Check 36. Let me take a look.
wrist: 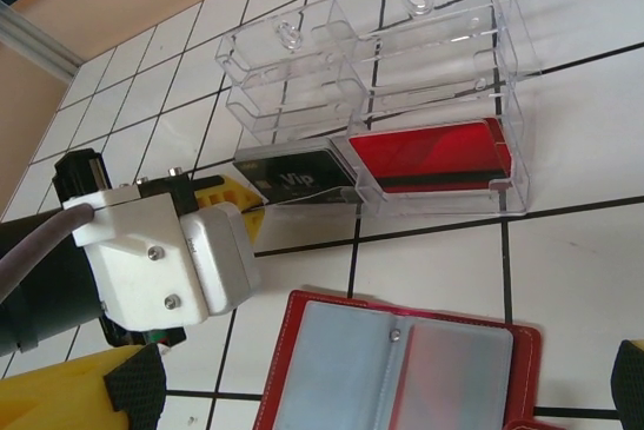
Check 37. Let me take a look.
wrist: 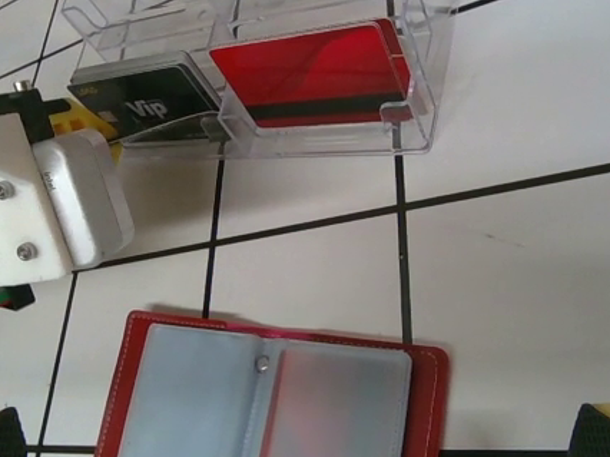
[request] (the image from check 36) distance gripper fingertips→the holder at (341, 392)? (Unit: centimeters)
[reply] Close to 18.0 centimeters.
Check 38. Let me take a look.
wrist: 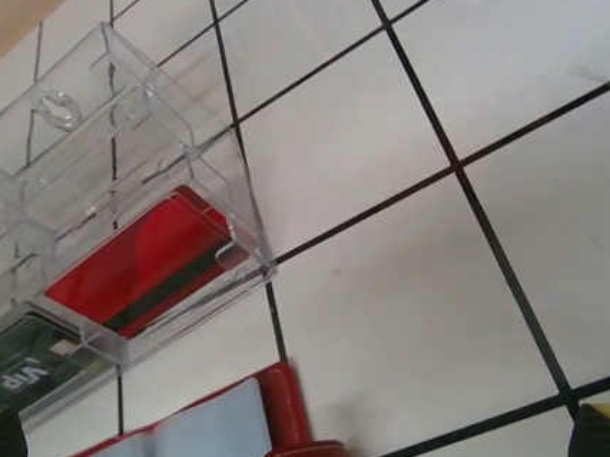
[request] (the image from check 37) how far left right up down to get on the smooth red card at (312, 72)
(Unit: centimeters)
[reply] I'd say 1.0 centimeters right and 2.3 centimeters up.
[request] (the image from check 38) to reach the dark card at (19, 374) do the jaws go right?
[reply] no
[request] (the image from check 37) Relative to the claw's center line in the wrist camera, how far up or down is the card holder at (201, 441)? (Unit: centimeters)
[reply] Should be 11.4 centimeters down.
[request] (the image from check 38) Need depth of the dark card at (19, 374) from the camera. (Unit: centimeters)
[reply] About 29.4 centimeters from the camera.
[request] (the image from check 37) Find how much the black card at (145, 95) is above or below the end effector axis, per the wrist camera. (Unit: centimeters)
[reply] I'd say 0.3 centimeters up.
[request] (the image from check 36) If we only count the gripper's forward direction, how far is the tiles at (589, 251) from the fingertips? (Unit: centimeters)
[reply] The tiles at (589, 251) is 12.9 centimeters ahead.
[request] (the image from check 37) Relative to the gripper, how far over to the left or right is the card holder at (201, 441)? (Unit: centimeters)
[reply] I'd say 3.7 centimeters left.
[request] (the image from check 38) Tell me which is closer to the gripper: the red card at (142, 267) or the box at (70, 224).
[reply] Closer one's the red card.
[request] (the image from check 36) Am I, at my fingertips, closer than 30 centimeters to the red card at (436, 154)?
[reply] yes
